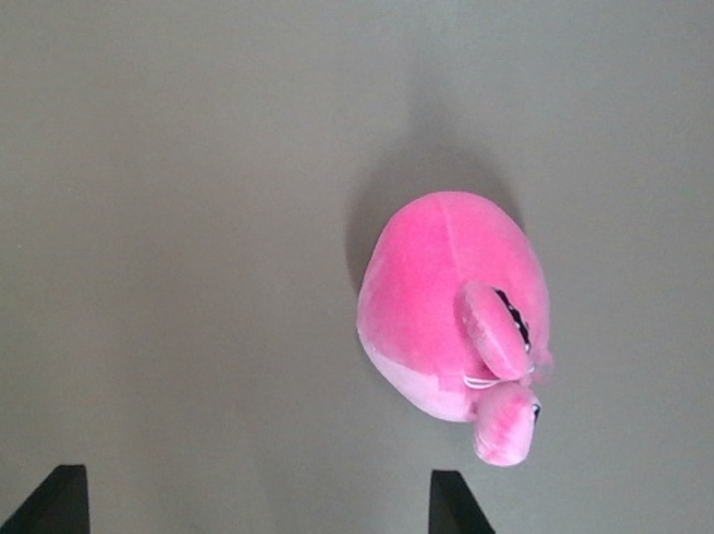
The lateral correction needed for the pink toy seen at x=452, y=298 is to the right.
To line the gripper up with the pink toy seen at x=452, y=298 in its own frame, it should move 11.7 cm to the right and 3.3 cm up.
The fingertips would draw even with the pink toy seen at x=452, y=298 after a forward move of 23.5 cm.
